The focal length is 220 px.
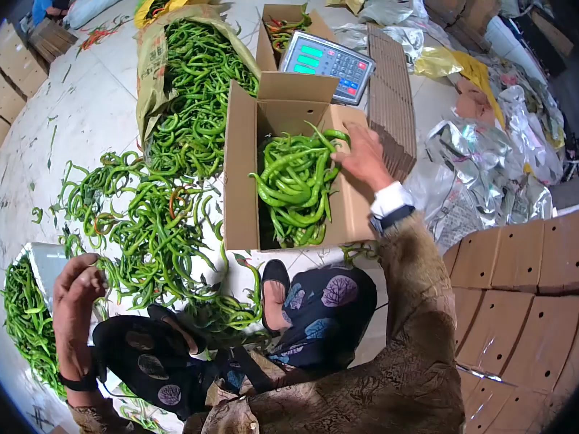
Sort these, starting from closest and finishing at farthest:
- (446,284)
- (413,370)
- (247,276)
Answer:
(413,370) → (446,284) → (247,276)

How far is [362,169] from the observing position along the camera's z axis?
1.139ft

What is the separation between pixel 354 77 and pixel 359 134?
0.26 m

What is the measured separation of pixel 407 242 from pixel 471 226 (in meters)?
0.65

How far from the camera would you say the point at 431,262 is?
26.4 centimetres

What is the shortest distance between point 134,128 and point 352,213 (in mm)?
948

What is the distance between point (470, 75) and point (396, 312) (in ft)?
7.40

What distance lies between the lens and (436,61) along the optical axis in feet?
3.15

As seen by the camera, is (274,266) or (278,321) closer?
(278,321)

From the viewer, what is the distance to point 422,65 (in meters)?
1.03

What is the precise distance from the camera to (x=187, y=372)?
0.34m

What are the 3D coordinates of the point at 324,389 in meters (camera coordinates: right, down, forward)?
(0.052, 0.266, 0.262)

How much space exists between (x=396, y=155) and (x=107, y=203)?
1007 millimetres

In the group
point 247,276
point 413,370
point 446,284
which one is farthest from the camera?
point 247,276

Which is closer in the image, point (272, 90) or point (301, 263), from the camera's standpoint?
point (272, 90)

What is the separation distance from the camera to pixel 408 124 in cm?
48.8

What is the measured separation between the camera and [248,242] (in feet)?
1.32

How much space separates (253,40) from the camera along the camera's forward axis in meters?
0.89

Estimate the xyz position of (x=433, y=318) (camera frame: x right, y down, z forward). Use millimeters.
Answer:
(189, 138, 227)

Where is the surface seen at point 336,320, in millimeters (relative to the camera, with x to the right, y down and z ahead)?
(77, 173, 338)

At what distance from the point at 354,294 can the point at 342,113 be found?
42.7cm

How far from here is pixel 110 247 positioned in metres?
0.63
